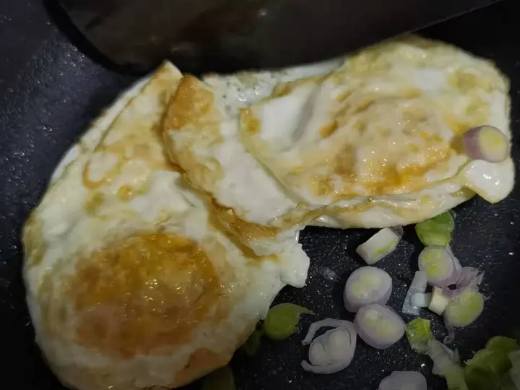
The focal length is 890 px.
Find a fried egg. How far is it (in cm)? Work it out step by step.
Pixel: (141, 260)
Endpoints: (115, 104), (161, 387)
Size in the image = √((161 - 115)² + (387 - 104)²) = 287 px
True size ≈ 9.5 cm
Distance = focal length · true size / size in the image = 890 · 9.5 / 287 = 29.5 cm
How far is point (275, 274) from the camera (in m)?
0.308
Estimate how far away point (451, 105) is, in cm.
30.6
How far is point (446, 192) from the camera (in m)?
0.309
